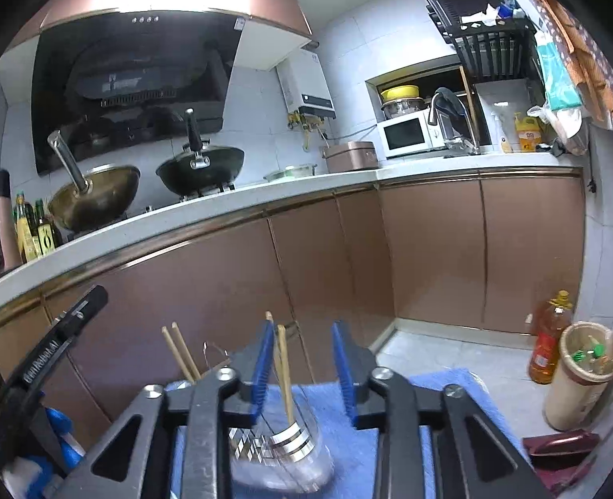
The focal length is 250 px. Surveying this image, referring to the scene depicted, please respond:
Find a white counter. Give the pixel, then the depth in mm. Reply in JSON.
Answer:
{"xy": [227, 203], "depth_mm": 531}

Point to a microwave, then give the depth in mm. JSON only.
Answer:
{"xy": [407, 135], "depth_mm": 1302}

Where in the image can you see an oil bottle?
(547, 339)

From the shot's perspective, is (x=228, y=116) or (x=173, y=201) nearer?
(x=173, y=201)

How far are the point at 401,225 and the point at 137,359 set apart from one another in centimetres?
103.1

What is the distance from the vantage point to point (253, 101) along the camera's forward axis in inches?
48.31

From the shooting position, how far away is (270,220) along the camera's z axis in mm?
628

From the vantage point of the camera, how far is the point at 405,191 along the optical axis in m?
0.940

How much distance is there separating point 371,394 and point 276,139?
146.9cm

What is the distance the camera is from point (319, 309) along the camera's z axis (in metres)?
0.755

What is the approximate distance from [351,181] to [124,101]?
37.18 inches

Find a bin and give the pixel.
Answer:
(583, 371)

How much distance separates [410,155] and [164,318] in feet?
4.920

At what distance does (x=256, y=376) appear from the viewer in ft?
0.245

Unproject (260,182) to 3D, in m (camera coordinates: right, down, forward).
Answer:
(-0.242, -0.360, 1.268)

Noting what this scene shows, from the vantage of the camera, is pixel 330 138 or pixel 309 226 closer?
pixel 309 226

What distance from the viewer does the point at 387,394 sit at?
6.6 centimetres

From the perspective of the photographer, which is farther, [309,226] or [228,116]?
[228,116]

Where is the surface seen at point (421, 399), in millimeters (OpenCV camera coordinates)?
(39, 49, 64)

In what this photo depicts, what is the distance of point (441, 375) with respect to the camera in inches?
11.85

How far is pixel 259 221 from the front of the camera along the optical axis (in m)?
0.604
